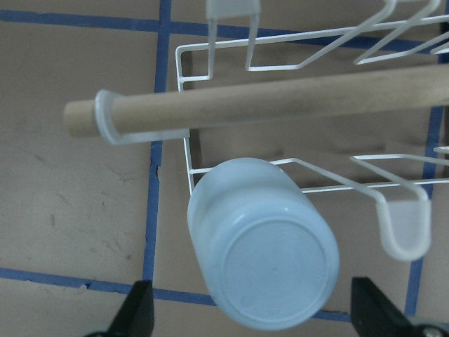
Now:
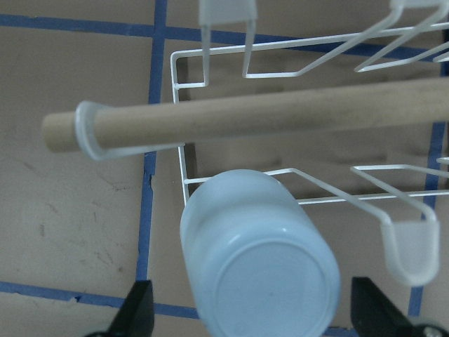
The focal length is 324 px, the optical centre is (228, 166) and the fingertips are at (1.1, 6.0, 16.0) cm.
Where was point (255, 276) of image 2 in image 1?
[259, 252]
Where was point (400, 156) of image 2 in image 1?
[398, 146]
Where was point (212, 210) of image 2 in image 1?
[219, 193]
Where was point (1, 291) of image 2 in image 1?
[13, 279]
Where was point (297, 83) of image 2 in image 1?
[298, 74]
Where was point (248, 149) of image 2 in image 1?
[251, 140]
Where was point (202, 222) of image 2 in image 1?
[209, 205]
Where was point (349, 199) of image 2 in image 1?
[348, 185]
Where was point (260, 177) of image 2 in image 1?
[263, 164]
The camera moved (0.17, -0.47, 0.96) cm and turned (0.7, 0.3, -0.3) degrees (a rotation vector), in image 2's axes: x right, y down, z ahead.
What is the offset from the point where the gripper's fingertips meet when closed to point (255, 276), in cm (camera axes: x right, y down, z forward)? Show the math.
In image 1: (259, 252)
Lens distortion: small
Corrected for the turn = (259, 252) rotated by (-0.7, -0.3, 0.3) degrees = (257, 256)
Shift in y = 256 - 276 = -20 px
Pixels from centre = 256 - 166 = 90 px
Depth = (focal length × move down - pixels from centre × move ahead) / shift = (324 × (-0.47) - 90 × 0.96) / (-20) = (-152.28 - 86.4) / (-20) = -238.68 / (-20) = 11.9 cm
Right of the camera = (x - centre x) × depth / focal length = (255 - 228) × 11.9 / 324 = 1.0 cm
Down from the camera = (y - centre y) × depth / focal length = (276 - 166) × 11.9 / 324 = 4.0 cm
Offset = (right, down, depth) - fingertips = (1.0, 4.0, 11.9) - (1.1, 6.0, 16.0) = (-0.1, -2.0, -4.1) cm
Is that point where the fingertips would close? no
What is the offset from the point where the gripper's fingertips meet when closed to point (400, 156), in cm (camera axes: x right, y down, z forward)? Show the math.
In image 1: (398, 146)
Lens distortion: small
Corrected for the turn = (398, 146) rotated by (-0.7, -0.3, 0.3) degrees = (396, 151)
Shift in y = 151 - 156 = -5 px, too small to triangulate
Depth ≈ 27.0 cm
Right of the camera = (x - centre x) × depth / focal length = (400 - 228) × 27.0 / 324 = 14.3 cm
Down from the camera = (y - centre y) × depth / focal length = (156 - 166) × 27.0 / 324 = -0.8 cm
Offset = (right, down, depth) - fingertips = (14.3, -0.8, 27.0) - (1.1, 6.0, 16.0) = (13.2, -6.8, 11.0) cm
Is that point where the fingertips would close? no
